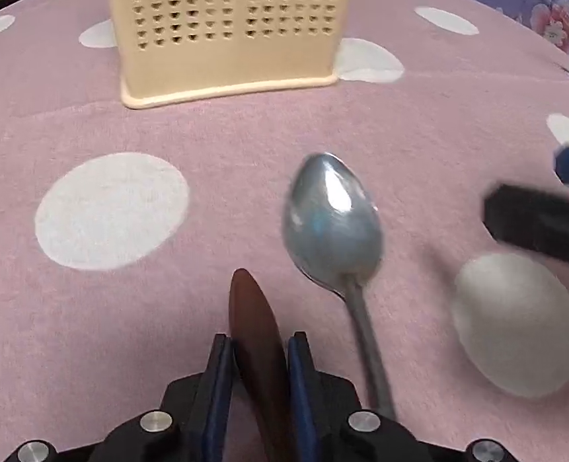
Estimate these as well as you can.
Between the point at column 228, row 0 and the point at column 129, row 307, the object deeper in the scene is the point at column 228, row 0.
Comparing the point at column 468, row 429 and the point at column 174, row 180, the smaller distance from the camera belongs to the point at column 468, row 429.
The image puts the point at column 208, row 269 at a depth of 0.148 m.
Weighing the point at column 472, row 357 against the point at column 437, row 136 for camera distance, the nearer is the point at column 472, row 357.
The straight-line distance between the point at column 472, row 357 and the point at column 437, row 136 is 0.132 m.
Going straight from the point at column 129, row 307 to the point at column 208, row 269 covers 0.032 m.
